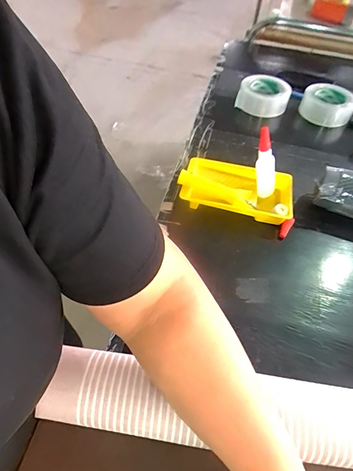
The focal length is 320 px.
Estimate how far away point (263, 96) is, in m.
0.792
